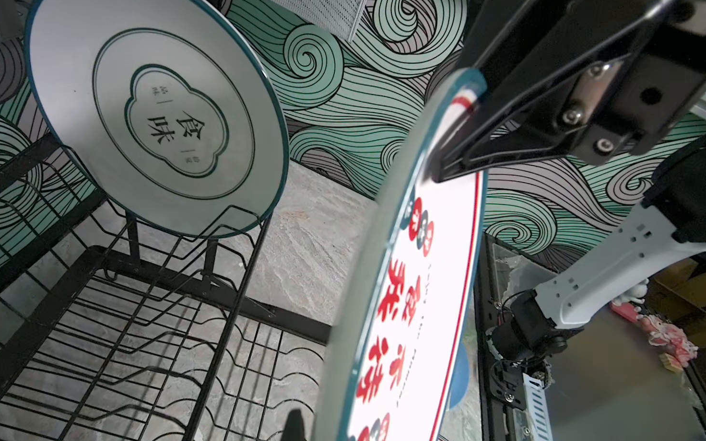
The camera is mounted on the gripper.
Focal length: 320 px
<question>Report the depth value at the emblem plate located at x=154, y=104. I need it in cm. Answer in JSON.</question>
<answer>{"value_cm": 23.6}</answer>
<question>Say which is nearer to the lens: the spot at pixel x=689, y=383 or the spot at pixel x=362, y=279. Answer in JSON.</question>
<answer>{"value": "spot at pixel x=362, y=279"}</answer>
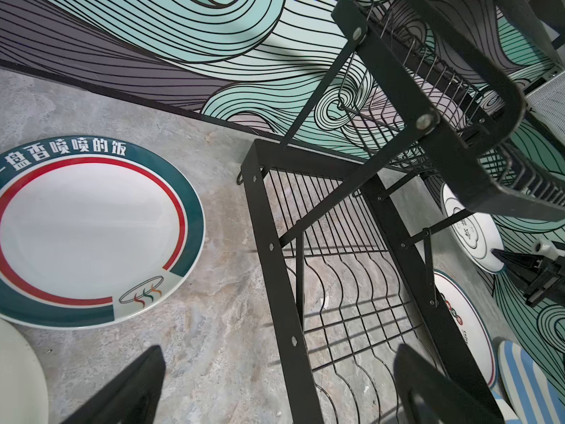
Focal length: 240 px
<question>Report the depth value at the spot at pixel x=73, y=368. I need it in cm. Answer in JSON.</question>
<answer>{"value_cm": 18.6}</answer>
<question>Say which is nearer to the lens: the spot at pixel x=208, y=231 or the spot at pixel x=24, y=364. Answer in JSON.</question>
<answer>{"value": "spot at pixel x=24, y=364"}</answer>
